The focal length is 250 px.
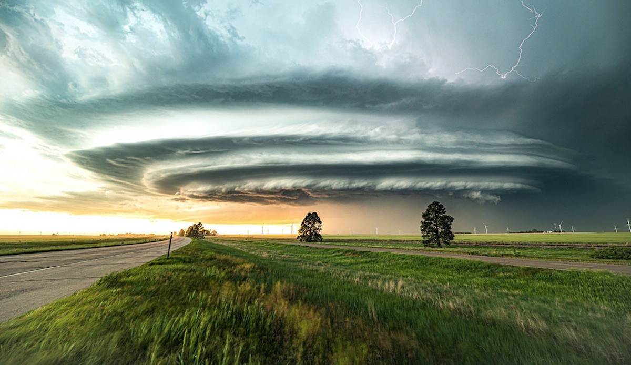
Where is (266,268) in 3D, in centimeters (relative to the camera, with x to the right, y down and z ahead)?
(-321, 562, 1648)

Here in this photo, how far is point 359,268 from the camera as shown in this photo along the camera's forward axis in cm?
2588

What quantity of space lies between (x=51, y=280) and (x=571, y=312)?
65.3ft

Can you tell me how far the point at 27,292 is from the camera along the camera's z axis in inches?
340

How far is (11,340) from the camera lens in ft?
11.7

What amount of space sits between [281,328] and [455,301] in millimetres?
6735

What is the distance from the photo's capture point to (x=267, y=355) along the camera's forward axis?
3721mm

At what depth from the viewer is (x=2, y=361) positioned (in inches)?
114

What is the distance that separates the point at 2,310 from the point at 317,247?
2267 inches

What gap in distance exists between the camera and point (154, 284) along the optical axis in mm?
8352

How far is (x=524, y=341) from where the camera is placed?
4625 mm

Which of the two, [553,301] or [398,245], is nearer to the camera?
[553,301]

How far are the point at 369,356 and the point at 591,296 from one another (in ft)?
51.6

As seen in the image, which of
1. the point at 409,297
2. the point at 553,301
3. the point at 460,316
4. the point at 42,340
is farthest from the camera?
the point at 553,301

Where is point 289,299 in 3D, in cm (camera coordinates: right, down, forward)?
(-77, 354, 762)

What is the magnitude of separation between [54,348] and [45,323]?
76.8 inches

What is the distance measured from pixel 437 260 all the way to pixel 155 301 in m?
28.1

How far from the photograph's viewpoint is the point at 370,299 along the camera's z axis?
7.99 m

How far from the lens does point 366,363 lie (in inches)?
140

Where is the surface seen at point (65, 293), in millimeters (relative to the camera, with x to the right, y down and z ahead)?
(-8111, 3615, 8195)

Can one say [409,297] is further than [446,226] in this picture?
No

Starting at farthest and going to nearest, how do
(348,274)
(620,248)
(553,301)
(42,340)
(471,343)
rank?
(620,248)
(348,274)
(553,301)
(471,343)
(42,340)
